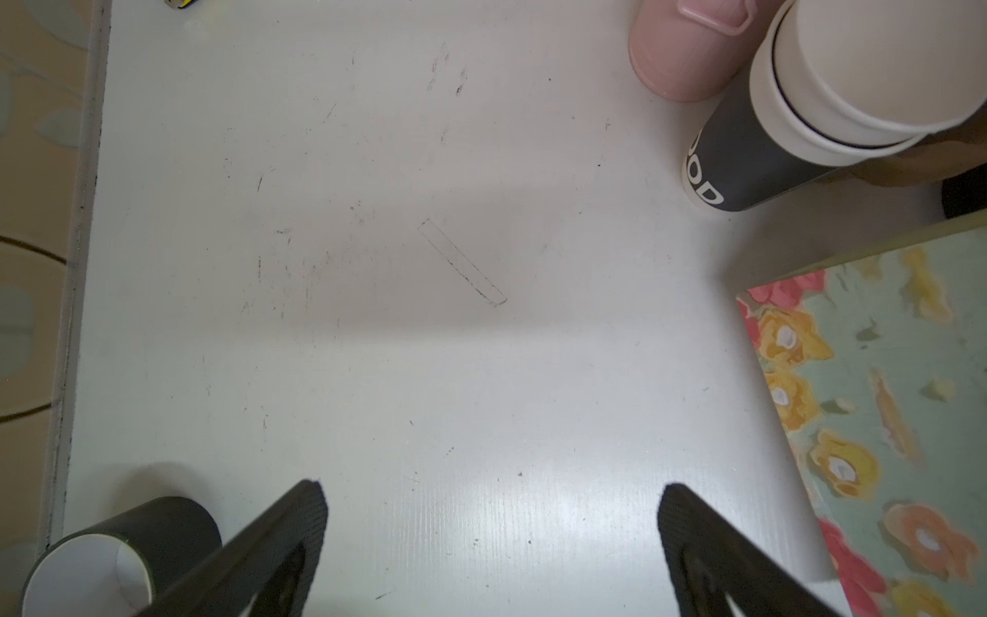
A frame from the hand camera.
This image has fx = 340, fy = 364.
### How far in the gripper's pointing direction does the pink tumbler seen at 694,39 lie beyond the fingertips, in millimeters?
222

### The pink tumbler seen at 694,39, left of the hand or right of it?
right

